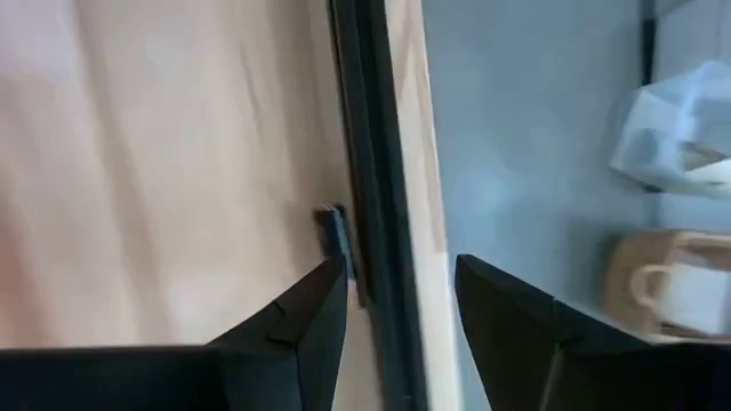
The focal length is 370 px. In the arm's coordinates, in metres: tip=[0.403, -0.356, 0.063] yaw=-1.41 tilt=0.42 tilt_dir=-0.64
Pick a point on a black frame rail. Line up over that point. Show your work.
Black frame rail: at (363, 172)
Spot straight below the gripper: (354, 237)
Gap right in the image ≈ 0.003 m
Gap up in the image ≈ 0.029 m
Image right, in the arm's axes = (cos(yaw), sin(yaw)) = (cos(-1.41), sin(-1.41)) = (0.160, -0.987)
Image up, in the arm's axes = (-sin(yaw), cos(yaw)) = (0.987, 0.160)
Move = gap right × image right + gap up × image up = 0.003 × (0.160, -0.987) + 0.029 × (0.987, 0.160) = (0.029, 0.002) m
Target = tip + move = (0.403, -0.356) + (0.029, 0.002) = (0.432, -0.354) m
Length of the move = √(0.029² + 0.002²) = 0.029 m
Lined up to begin with (within 0.02 m)? 0.029 ≥ 0.02, so no
